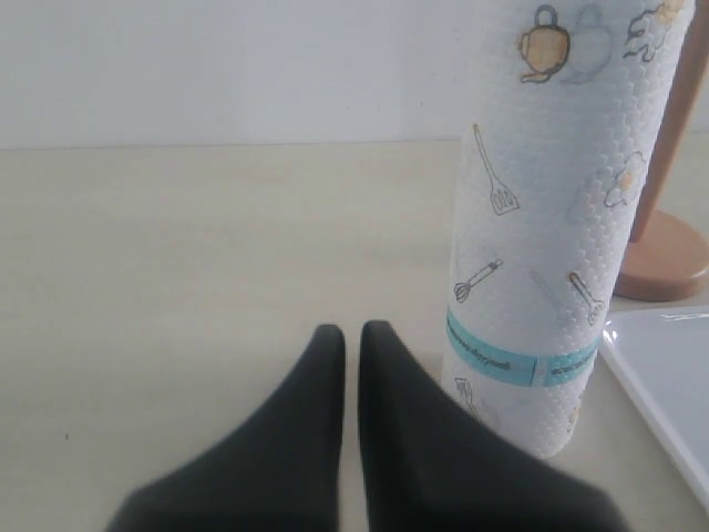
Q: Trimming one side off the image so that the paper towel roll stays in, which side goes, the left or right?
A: left
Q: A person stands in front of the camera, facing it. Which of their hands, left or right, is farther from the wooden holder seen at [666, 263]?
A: right
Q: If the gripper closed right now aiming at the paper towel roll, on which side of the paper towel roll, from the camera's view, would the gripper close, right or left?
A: left
